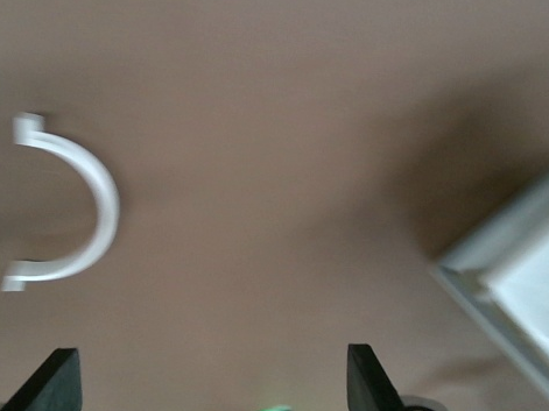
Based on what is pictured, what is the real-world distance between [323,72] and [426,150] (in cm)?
16.0

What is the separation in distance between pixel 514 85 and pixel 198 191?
37.1cm

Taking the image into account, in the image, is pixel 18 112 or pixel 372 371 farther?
pixel 18 112

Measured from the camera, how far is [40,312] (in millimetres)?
511

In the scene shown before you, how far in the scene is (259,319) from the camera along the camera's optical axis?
588 mm

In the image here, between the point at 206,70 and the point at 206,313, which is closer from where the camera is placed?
the point at 206,70

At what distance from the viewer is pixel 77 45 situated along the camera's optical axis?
1.293ft

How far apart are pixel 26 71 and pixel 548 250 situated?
0.572 metres

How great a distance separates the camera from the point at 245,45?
0.429m

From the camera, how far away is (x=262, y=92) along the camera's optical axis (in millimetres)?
454

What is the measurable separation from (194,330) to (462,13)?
47.2 centimetres

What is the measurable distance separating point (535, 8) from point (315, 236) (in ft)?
1.111

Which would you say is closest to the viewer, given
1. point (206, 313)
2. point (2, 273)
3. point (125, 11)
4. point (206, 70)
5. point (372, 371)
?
point (372, 371)

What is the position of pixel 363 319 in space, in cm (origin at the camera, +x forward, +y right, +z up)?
(62.8, 11.9, -15.4)

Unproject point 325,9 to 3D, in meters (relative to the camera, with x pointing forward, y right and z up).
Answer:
(0.431, 0.049, 0.189)

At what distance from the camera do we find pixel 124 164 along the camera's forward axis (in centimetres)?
45.4

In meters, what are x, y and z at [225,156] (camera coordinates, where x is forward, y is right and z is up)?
(0.476, -0.052, 0.052)

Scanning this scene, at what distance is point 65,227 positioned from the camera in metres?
0.471

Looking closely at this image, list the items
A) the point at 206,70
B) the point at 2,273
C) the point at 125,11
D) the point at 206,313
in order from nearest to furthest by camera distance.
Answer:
the point at 125,11
the point at 206,70
the point at 2,273
the point at 206,313

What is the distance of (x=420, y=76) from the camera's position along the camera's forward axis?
19.07 inches

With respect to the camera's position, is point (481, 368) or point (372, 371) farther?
point (481, 368)

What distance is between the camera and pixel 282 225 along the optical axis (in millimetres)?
531

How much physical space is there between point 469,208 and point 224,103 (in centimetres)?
33.9
